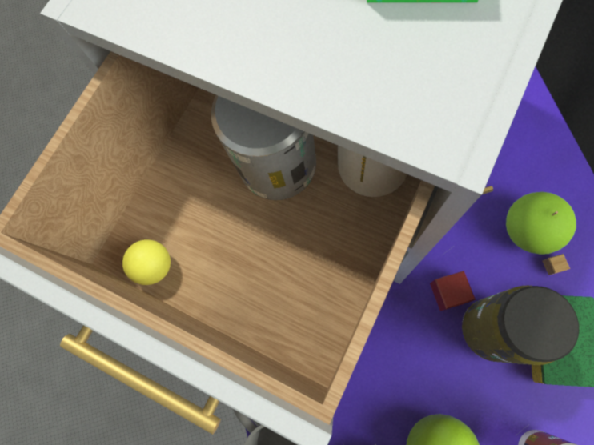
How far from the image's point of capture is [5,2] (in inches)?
65.78

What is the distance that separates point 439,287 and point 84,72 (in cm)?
147.4

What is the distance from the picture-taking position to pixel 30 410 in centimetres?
127.3

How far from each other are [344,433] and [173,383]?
0.839 meters

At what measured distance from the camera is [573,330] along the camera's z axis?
1.372 feet

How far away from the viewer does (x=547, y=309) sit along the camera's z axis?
1.395ft

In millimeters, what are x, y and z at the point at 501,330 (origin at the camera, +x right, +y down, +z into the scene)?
(194, 103, 431)

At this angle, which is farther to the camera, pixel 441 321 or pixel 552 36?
pixel 552 36

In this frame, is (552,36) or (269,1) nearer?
(269,1)

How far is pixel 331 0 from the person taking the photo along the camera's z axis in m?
0.290

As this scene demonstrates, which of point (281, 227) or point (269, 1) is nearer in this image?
point (269, 1)

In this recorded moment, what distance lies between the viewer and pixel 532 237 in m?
0.527

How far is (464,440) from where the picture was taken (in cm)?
46.9

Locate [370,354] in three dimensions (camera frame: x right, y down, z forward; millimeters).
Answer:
(90, 163, 562)

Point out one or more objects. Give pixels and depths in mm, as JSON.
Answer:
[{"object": "can", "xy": [264, 150], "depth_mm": 327}, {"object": "jar", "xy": [521, 326], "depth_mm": 423}, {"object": "cube", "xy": [452, 290], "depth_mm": 538}, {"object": "ball", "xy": [146, 262], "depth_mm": 387}]

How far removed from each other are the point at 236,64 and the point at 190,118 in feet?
0.634

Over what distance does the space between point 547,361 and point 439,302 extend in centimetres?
15.5

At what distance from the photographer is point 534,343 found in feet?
1.372
